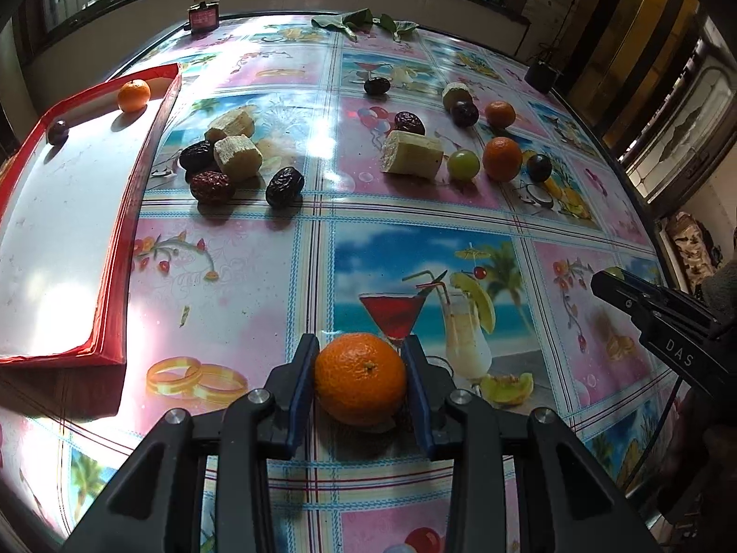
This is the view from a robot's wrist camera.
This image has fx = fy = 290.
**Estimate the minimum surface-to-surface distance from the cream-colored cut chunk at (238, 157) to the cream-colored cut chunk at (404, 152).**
80 millimeters

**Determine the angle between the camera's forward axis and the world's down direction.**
28 deg

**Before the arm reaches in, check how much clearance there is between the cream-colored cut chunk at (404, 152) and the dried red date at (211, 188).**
97 millimeters

